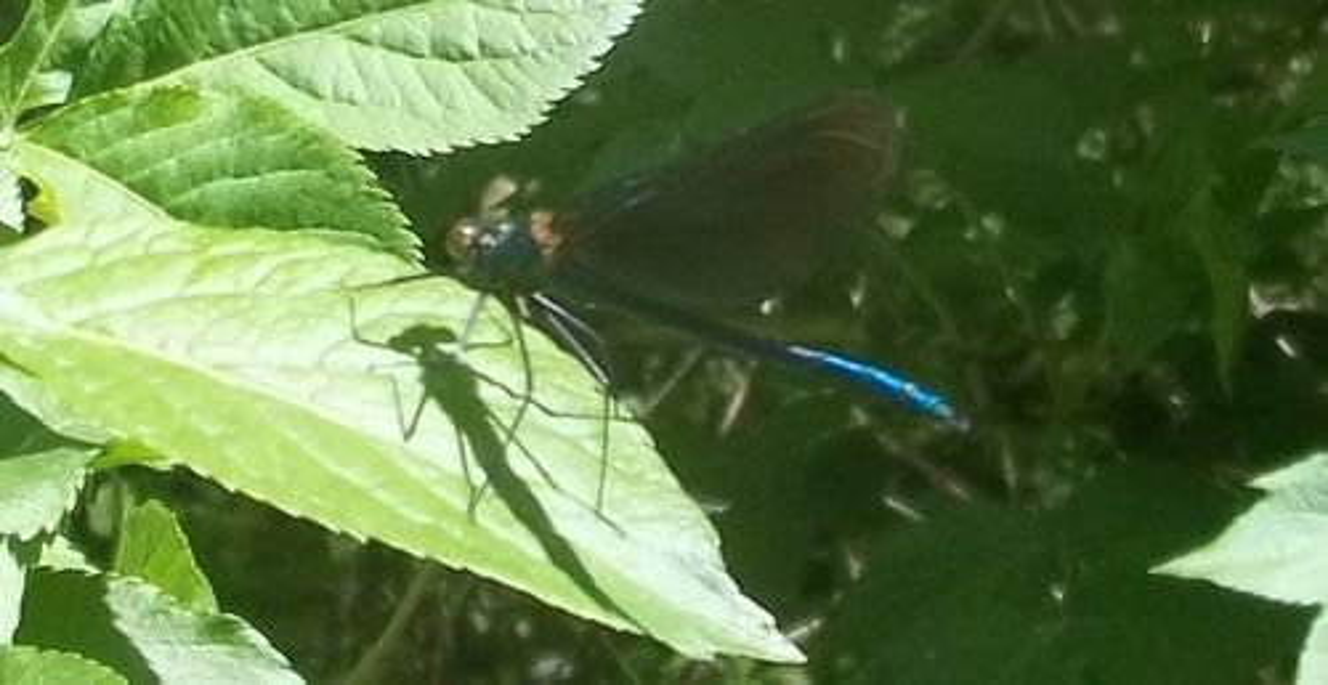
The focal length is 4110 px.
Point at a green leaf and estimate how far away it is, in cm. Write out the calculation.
Location: (208, 168)
Edge pixels: (17, 142), (389, 200)
Size in the image = sqrt((389 - 17)**2 + (200 - 142)**2) = 376 px
Real size ~ 3.5 cm
Depth = focal length * real size / size in the image = 4110 * 3.5 / 376 = 38.3 cm
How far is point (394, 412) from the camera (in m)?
0.365
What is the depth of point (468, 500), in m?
0.357
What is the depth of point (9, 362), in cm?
35.6
